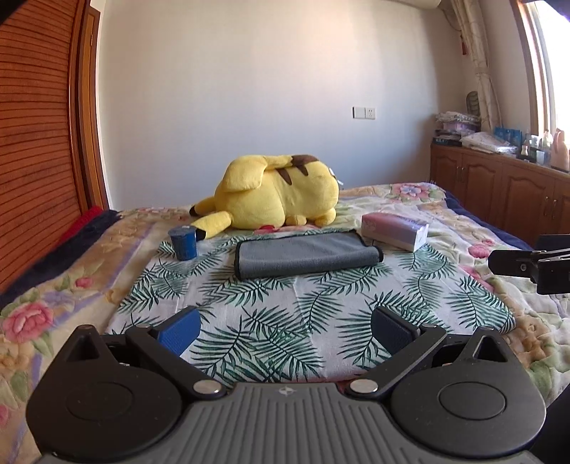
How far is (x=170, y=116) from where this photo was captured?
144.9 cm

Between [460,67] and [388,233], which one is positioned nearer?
[388,233]

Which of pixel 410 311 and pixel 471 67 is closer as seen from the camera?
pixel 410 311

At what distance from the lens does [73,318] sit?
0.343 metres

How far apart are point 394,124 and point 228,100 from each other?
114.5 centimetres

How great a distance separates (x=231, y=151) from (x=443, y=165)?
1479mm

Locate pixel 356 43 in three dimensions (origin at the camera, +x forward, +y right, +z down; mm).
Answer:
(1373, 471, -1386)

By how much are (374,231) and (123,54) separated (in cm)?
194.2

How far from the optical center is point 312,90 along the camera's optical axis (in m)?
1.499

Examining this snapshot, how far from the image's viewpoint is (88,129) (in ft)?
4.113

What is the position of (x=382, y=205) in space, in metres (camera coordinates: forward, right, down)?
(0.936, 0.353, -0.156)

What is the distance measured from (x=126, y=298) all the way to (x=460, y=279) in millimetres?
628

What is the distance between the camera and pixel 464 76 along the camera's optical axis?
1446 mm

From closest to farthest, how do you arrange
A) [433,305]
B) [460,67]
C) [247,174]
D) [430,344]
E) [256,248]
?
[430,344] < [433,305] < [256,248] < [247,174] < [460,67]

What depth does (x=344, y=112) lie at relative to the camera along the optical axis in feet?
5.168

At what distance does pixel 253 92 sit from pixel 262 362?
5.338ft

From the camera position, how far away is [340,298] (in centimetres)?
40.7

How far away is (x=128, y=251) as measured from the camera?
0.599 m

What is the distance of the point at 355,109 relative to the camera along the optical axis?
1.571m

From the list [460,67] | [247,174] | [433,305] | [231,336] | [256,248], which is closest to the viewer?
[231,336]

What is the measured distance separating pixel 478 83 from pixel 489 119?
26.9 cm

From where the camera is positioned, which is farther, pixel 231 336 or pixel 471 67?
pixel 471 67

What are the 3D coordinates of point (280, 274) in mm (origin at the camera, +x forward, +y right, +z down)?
(475, -12, 48)
